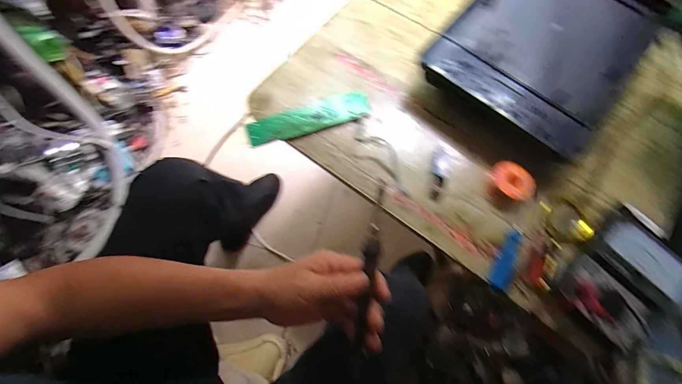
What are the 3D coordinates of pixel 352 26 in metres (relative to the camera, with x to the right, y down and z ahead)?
(0.023, -0.325, 0.596)

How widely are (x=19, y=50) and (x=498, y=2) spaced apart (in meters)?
1.121

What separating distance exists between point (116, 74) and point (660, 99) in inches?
54.37

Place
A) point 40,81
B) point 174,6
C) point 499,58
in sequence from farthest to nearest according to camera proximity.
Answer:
point 174,6 > point 40,81 > point 499,58

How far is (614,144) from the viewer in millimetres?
515

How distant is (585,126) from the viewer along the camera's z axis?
0.466m

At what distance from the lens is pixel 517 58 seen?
0.498 metres

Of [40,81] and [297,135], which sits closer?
[297,135]

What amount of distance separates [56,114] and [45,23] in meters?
0.246

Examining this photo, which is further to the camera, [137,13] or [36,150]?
[137,13]

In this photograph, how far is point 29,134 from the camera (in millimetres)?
827

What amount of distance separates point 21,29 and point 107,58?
19.8 cm

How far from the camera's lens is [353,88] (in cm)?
53.2

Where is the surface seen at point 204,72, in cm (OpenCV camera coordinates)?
(-50.4, -43.8, 111.9)

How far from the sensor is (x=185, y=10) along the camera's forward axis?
113.9cm

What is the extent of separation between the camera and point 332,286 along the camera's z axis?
0.314 metres

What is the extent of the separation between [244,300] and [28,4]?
1.012 m

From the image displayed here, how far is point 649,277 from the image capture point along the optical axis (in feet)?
1.350

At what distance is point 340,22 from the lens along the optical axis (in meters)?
0.596

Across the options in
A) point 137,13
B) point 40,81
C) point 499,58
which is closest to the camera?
point 499,58

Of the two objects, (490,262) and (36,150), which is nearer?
(490,262)

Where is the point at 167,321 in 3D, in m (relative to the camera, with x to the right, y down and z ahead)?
(-0.203, 0.152, 0.356)

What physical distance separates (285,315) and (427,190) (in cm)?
27.5
